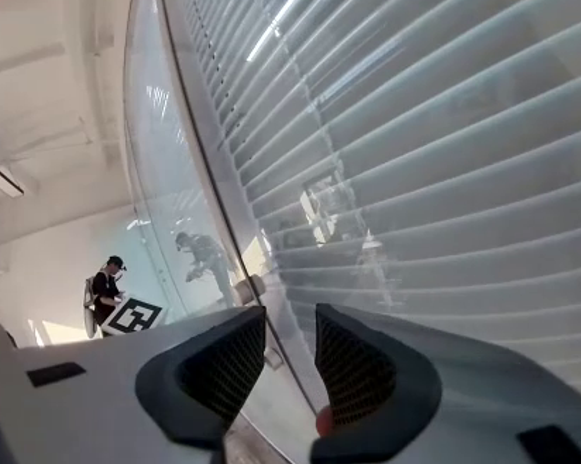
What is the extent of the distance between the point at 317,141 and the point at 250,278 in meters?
0.205

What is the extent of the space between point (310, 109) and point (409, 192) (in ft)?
0.333

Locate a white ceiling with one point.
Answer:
[55, 83]

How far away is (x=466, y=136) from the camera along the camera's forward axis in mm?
87

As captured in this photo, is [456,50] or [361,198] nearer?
[456,50]

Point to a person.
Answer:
(107, 289)

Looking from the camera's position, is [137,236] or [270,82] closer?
[270,82]

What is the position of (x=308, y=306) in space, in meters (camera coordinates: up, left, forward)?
(-0.094, -0.022, 0.265)

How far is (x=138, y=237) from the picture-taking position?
3.769m

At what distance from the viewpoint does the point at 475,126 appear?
8.1 centimetres

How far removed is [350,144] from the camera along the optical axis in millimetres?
143

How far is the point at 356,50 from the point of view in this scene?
107 millimetres

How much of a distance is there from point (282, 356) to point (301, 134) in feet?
1.014

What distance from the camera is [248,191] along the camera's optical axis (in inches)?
10.64

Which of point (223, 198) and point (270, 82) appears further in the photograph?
point (223, 198)

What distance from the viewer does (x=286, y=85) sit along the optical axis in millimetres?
163

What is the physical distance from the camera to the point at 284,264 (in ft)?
0.890

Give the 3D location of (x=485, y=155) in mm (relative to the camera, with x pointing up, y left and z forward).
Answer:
(36, -103, 83)

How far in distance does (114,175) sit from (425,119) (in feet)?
17.216
